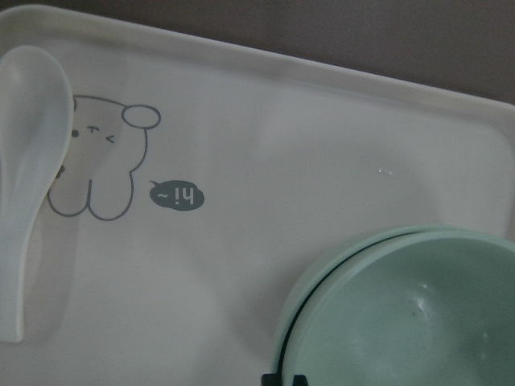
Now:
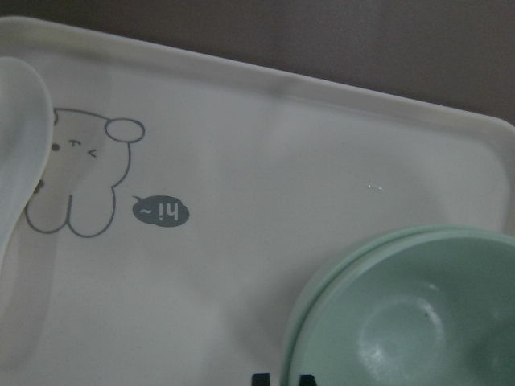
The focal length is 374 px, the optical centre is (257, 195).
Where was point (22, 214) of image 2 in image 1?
[45, 198]
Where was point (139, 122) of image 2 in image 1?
[155, 109]
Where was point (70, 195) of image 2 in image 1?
[90, 180]
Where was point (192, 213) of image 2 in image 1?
[206, 198]
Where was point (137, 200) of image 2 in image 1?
[154, 185]
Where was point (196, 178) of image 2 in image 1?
[211, 163]
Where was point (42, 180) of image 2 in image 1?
[63, 166]
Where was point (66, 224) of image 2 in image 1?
[86, 208]
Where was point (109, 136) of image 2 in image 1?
[126, 122]
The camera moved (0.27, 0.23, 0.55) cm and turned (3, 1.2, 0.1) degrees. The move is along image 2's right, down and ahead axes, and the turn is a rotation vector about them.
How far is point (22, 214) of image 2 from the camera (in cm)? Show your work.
In image 1: (45, 198)
Lens distortion: small
With the camera's turn undone = (45, 198) rotated by (-3, -1.2, -0.1) degrees = (34, 218)
Disparity in x = 34 - 22 = 12 px
Pixels from centre = 34 - 257 = -223 px
Depth = (focal length * move right - pixels from centre * move ahead) / disparity = (374 * 0.27 - (-223) * 0.55) / 12 = (100.98 - (-122.65)) / 12 = 223.63 / 12 = 18.6 cm
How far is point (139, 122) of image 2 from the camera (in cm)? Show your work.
In image 1: (155, 109)
Lens distortion: small
With the camera's turn undone = (155, 109) rotated by (-3, -1.2, -0.1) degrees = (148, 129)
Disparity in x = 148 - 139 = 9 px, too small to triangulate
Estimated depth ≈ 18.8 cm
